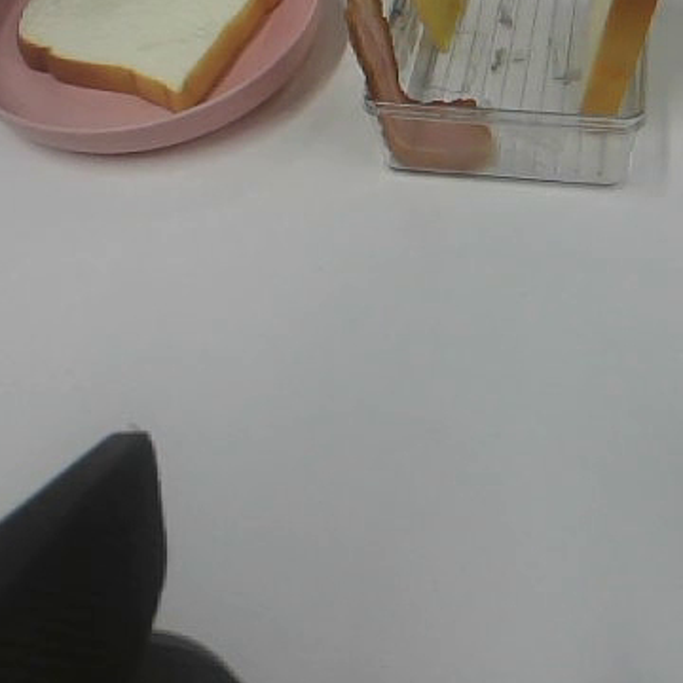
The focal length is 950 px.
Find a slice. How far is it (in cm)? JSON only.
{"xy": [145, 25], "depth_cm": 53.1}
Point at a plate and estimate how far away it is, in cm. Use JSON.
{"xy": [65, 116], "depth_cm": 51.6}
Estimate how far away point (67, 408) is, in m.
0.406
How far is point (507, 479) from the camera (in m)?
0.371
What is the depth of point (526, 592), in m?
0.343
